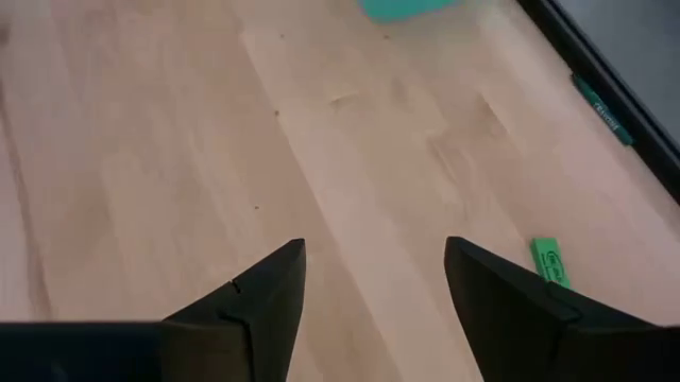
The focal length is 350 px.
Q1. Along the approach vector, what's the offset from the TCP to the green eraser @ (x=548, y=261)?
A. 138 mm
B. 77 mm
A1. A

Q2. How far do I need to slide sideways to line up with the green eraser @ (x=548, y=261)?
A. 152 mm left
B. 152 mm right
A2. B

